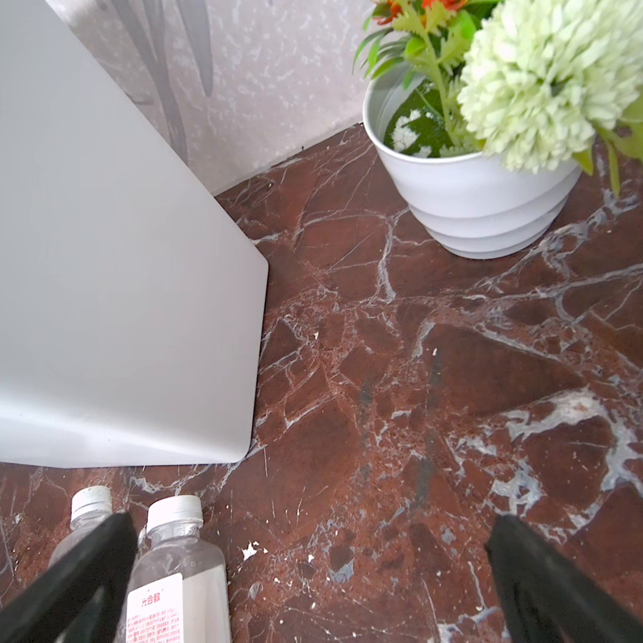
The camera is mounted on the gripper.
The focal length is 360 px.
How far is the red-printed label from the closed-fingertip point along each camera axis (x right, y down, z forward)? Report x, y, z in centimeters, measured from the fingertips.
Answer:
-9.9, 11.9, 14.3
